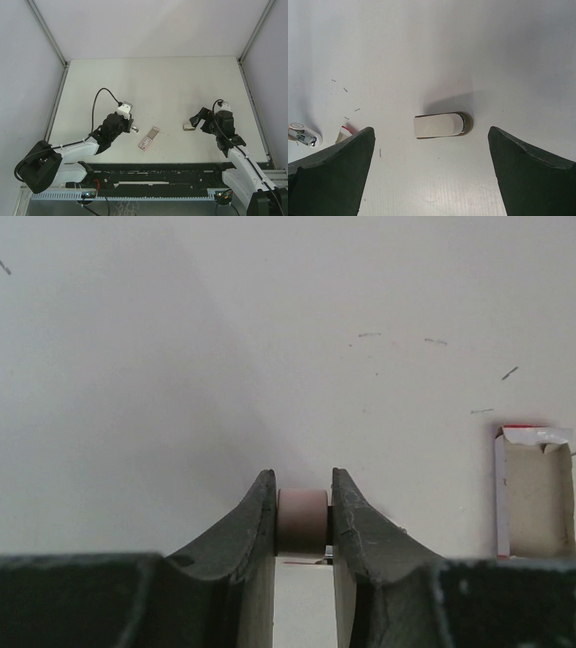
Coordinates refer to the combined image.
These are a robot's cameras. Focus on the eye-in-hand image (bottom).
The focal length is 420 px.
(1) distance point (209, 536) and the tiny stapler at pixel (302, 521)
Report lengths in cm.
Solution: Around 3.9 cm.
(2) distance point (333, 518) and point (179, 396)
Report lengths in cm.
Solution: Around 14.2 cm.
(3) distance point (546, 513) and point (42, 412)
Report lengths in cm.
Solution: Around 27.4 cm.
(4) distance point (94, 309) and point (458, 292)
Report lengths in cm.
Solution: Around 21.7 cm.
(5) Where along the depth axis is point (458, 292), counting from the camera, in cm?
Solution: Around 25.1 cm.
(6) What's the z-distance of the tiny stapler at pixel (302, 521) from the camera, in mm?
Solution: Around 123 mm.
